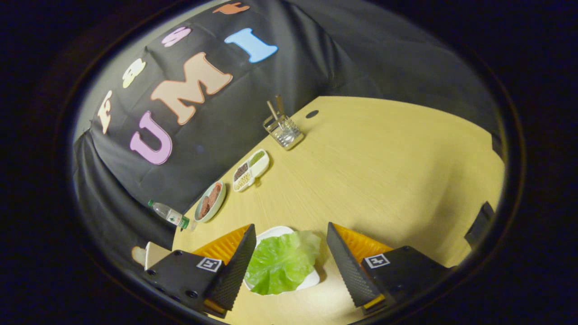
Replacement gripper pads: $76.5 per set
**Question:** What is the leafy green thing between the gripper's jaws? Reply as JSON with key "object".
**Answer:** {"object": "lettuce"}

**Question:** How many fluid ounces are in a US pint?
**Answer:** 16 fluid ounces

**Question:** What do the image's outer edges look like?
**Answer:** Dark, with a rounded fisheye border

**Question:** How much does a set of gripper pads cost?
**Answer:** A set of gripper pads costs $76.5.

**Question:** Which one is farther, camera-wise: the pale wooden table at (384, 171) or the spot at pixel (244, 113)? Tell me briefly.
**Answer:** The spot at pixel (244, 113) is the more distant one.

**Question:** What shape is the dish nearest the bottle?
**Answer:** It is oval.

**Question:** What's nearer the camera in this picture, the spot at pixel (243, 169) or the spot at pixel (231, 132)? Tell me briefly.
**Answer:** The spot at pixel (243, 169) is in front.

